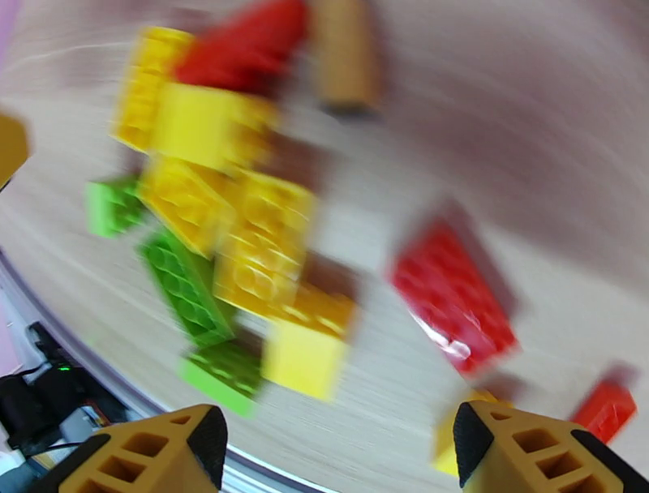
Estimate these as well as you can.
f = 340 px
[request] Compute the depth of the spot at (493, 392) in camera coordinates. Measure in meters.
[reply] 0.161 meters
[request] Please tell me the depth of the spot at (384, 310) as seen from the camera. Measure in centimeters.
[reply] 16.2 centimeters
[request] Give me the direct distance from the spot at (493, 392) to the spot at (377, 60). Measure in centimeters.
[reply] 17.5 centimeters
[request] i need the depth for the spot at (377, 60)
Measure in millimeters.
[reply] 125 millimeters
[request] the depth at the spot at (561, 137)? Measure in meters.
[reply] 0.114 meters
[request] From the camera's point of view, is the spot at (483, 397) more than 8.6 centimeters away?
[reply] yes
